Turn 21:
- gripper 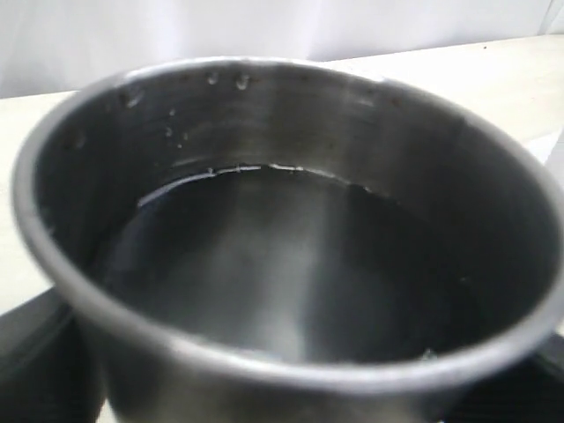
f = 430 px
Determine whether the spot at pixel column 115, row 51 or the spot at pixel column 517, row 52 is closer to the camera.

It's the spot at pixel column 115, row 51.

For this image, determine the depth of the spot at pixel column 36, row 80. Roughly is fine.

About 15 in.

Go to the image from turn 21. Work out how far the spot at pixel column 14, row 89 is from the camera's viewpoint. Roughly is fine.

15 in.

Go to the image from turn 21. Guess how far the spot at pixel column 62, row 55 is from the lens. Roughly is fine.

Its depth is about 15 in.

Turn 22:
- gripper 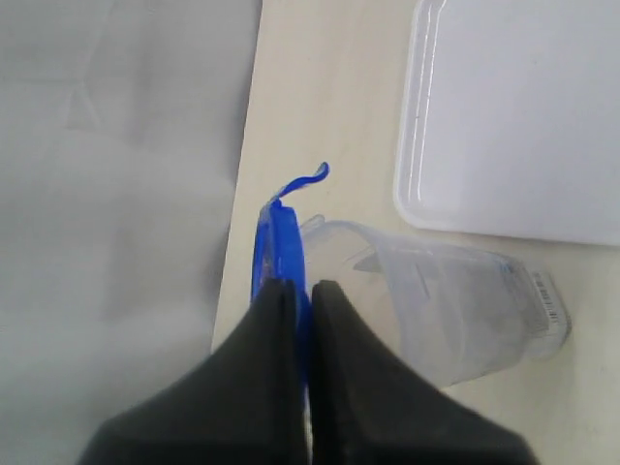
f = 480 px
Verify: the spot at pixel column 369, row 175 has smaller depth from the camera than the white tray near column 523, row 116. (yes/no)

no

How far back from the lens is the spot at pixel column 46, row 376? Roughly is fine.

18 in from the camera.

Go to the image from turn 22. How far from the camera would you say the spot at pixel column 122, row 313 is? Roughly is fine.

20 in.

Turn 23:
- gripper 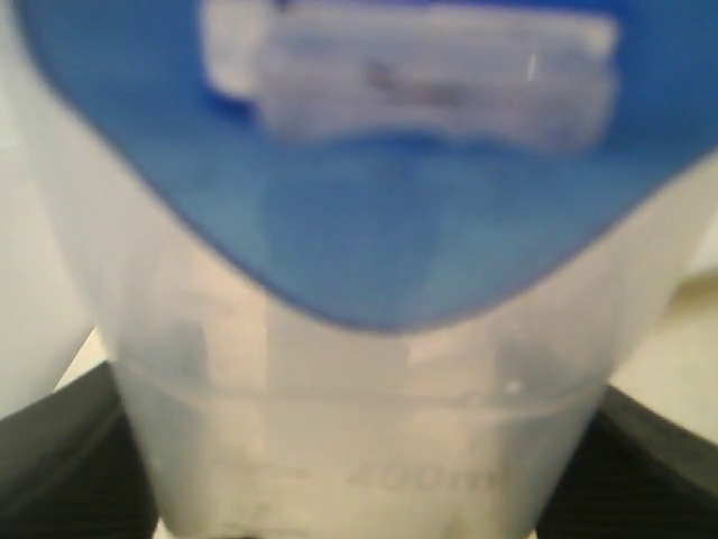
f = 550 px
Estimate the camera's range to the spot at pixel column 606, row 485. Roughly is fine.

I'd say 3 in.

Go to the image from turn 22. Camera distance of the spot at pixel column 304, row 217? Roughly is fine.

18 in or so.

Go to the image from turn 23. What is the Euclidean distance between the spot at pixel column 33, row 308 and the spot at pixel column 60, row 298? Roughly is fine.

About 1 in.

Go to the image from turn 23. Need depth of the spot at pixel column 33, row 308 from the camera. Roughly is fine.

Somewhere near 18 in.

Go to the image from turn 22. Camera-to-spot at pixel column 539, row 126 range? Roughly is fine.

Somewhere near 12 in.

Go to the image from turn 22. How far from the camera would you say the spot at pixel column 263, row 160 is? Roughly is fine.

Roughly 21 in.

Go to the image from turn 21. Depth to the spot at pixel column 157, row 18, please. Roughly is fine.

The camera is 16 in from the spot at pixel column 157, row 18.

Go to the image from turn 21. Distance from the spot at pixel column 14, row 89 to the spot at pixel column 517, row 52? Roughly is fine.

It's about 26 in.

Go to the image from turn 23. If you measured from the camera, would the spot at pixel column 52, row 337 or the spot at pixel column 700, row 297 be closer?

The spot at pixel column 700, row 297 is the nearer one.

